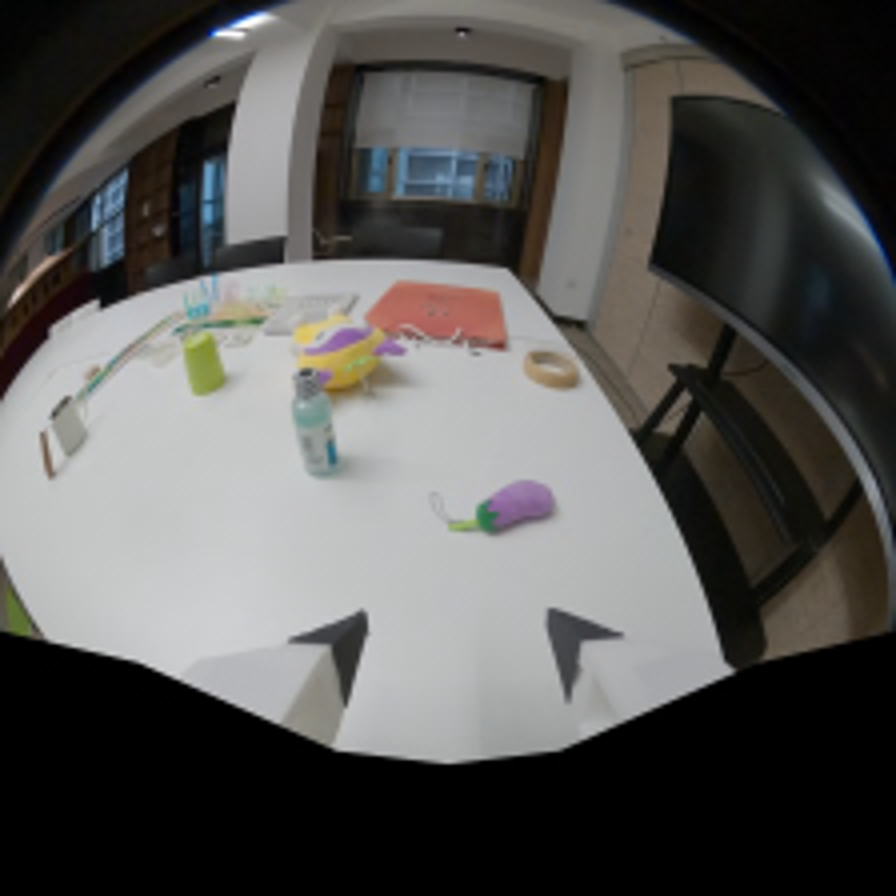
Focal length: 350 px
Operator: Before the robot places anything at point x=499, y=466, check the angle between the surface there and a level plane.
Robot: Roughly 0 deg.
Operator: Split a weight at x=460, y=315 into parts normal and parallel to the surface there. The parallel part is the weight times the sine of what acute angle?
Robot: Roughly 1 deg.
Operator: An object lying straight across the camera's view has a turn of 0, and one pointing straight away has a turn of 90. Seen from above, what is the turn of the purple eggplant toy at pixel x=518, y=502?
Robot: Roughly 23 deg.
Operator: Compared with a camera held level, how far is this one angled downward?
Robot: Roughly 41 deg.
